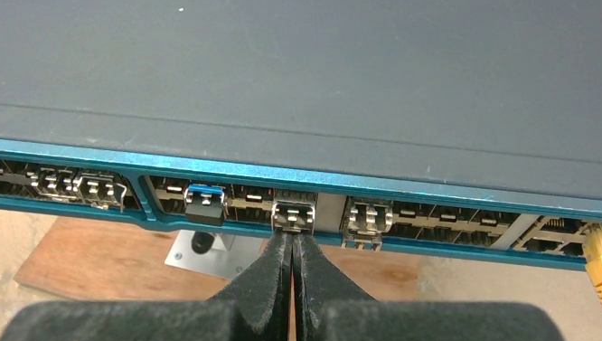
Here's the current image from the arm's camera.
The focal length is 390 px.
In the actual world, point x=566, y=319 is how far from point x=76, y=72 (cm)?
The Euclidean distance from point x=566, y=319 to point x=76, y=72 measures 44.9 cm.
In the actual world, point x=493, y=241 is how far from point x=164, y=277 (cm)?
The Euclidean distance from point x=493, y=241 to point x=164, y=277 measures 36.8 cm.
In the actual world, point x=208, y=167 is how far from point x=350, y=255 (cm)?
The Euclidean distance from point x=208, y=167 to point x=350, y=255 measures 32.4 cm.
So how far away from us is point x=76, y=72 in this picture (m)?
The depth of point x=76, y=72 is 0.147 m.
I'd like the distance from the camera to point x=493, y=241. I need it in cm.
From the lens, point x=493, y=241 is about 14.6 cm away.
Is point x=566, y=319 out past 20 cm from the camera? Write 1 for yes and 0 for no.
1
